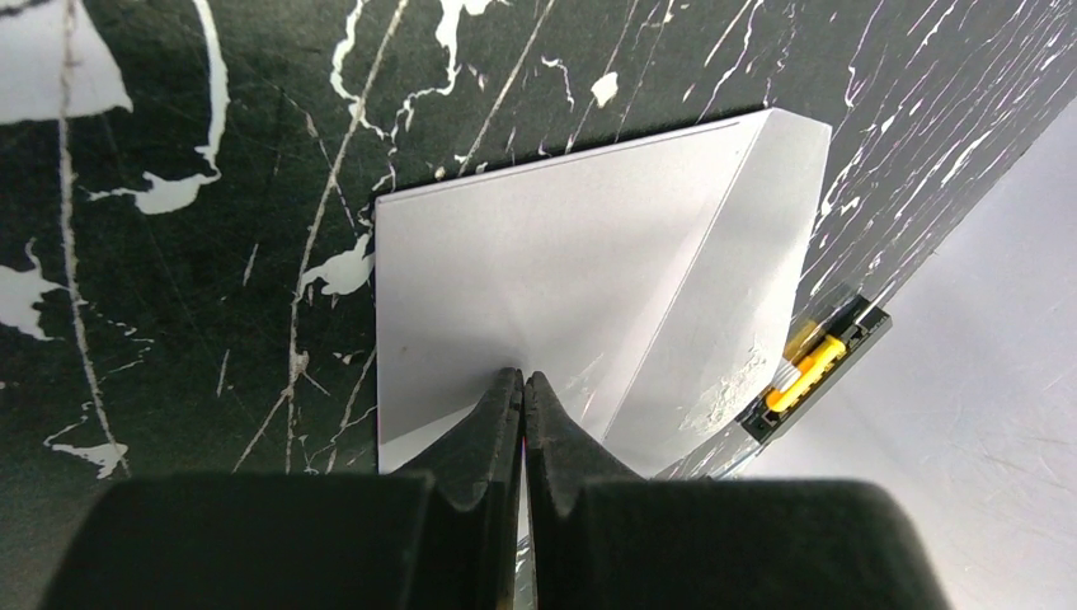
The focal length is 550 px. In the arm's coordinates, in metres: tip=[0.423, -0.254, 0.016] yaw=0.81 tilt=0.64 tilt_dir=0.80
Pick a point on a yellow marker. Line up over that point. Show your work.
Yellow marker: pixel (813, 365)
Where the gripper would land: (516, 371)
Gap right in the image ≈ 0.314 m
Gap up in the image ≈ -0.272 m
Image right, in the arm's axes = (cos(yaw), sin(yaw)) = (cos(0.81), sin(0.81)) = (0.689, 0.724)
Image up, in the arm's axes = (-sin(yaw), cos(yaw)) = (-0.724, 0.689)
Move = gap right × image right + gap up × image up = 0.314 × (0.689, 0.724) + (-0.272) × (-0.724, 0.689) = (0.413, 0.040) m
Target = tip + move = (0.423, -0.254) + (0.413, 0.040) = (0.836, -0.214) m
Distance to move = √(0.413² + 0.040²) = 0.415 m
Lined up before the move (within 0.02 m)? 0.415 ≥ 0.02, so no
